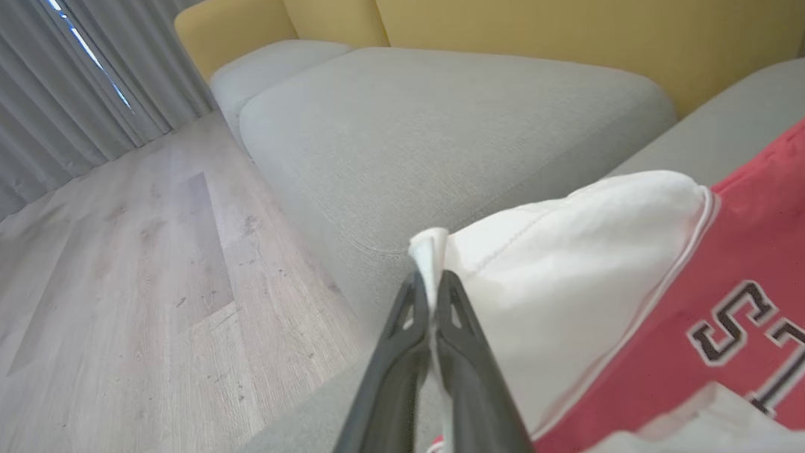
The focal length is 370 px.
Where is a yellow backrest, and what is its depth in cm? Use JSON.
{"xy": [689, 26], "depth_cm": 53.0}
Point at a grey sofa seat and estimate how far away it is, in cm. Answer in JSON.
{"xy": [404, 140], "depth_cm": 55.4}
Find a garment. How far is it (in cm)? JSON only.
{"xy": [683, 304], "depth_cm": 20.5}
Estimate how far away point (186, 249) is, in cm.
128.5
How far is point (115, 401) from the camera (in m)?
0.835
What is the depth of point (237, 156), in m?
1.877
